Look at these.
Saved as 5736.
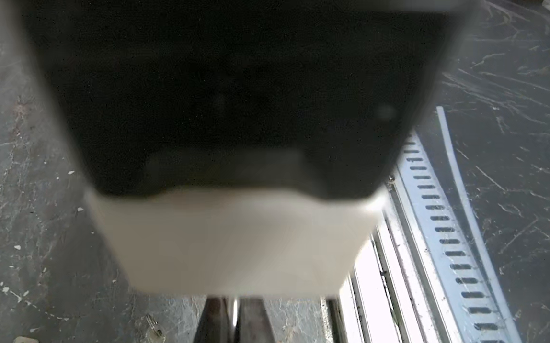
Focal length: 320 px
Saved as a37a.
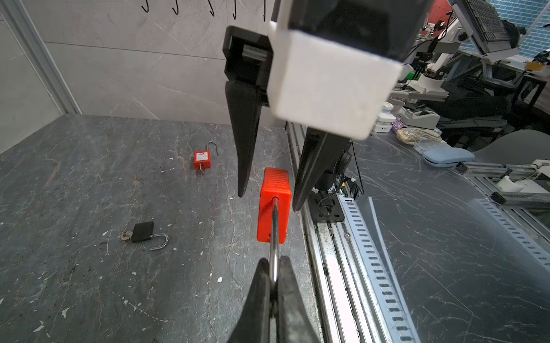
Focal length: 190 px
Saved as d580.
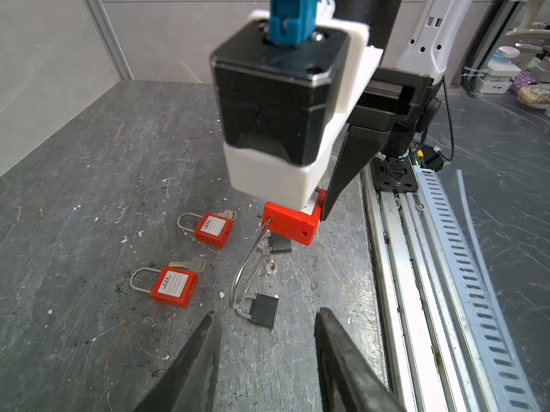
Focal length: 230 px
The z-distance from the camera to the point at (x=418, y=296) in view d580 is 30.6cm.
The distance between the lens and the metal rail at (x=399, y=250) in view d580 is 34.5cm.
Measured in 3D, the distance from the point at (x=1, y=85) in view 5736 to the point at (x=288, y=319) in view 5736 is 48.4cm.
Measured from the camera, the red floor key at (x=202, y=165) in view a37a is 48.3cm away.
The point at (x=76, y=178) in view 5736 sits 33.9cm from the camera.
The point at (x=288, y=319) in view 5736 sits 28.4cm from the camera.
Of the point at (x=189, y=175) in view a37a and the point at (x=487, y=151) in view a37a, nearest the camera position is the point at (x=189, y=175) in view a37a.
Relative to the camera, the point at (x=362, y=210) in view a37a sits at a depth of 44.0cm.
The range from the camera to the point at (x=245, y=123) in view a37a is 12.3cm.
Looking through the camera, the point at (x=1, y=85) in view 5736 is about 41.2cm away.
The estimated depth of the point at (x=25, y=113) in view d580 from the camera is 48.3cm.
